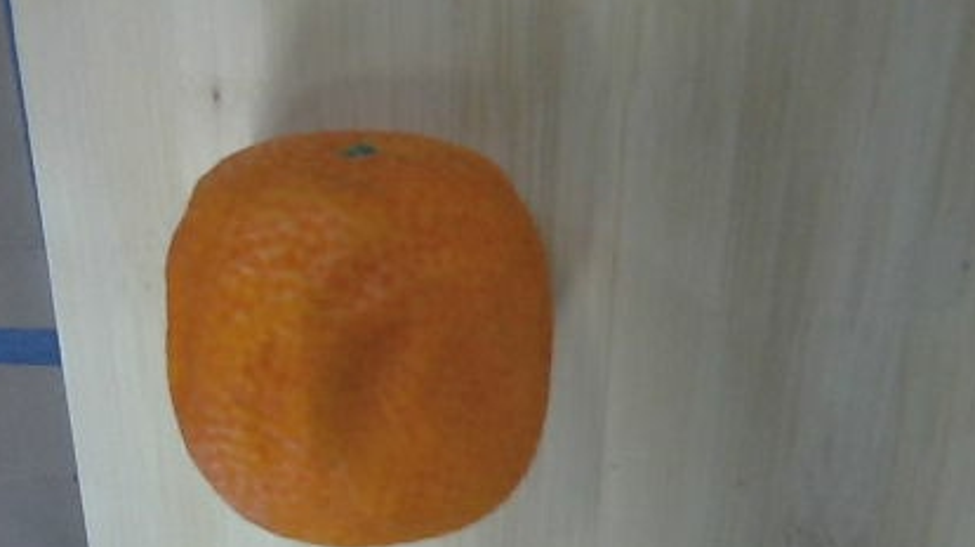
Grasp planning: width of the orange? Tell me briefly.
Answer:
The orange: about 7 cm.
